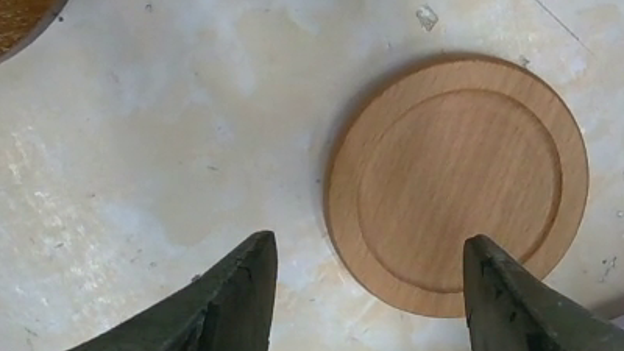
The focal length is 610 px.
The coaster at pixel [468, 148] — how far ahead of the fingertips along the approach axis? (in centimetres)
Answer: 5 centimetres
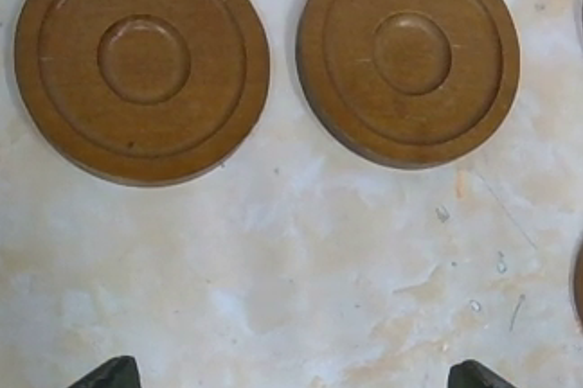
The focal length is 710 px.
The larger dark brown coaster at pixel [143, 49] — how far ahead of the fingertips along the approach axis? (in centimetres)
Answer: 20 centimetres
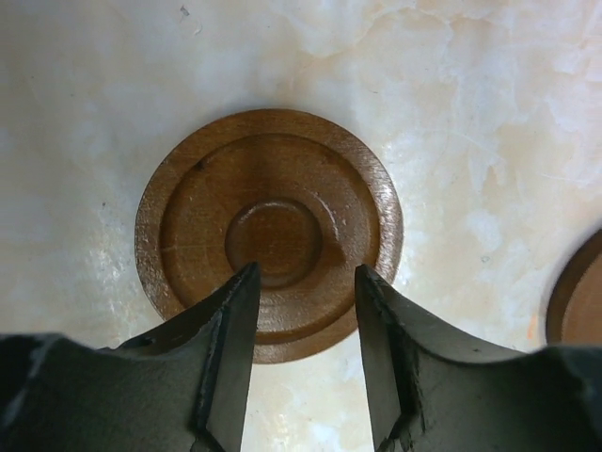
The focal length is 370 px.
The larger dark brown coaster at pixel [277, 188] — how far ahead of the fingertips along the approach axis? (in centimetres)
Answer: 3 centimetres
